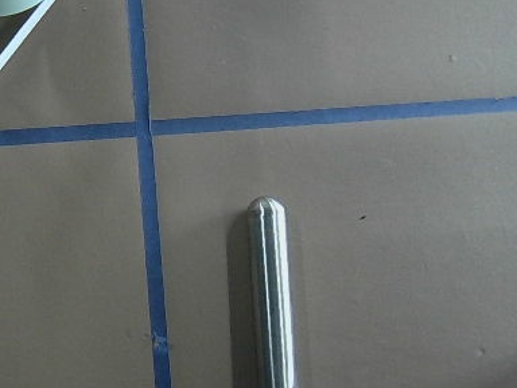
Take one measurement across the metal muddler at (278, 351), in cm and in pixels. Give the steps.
Actual span ≈ 2.1 cm
Edge pixels: (258, 353), (293, 351)
Span in the image = √((293 − 258)² + (353 − 351)²) = 35 px
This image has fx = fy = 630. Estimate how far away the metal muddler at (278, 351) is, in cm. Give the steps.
Distance = focal length × actual span / span in the image = 630 × 2.1 / 35 = 37.8 cm
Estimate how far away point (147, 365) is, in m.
0.385
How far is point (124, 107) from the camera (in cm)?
39.4
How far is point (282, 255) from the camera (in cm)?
37.9
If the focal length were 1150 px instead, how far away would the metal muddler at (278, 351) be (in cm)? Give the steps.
Distance = focal length × actual span / span in the image = 1150 × 2.1 / 35 = 69.0 cm
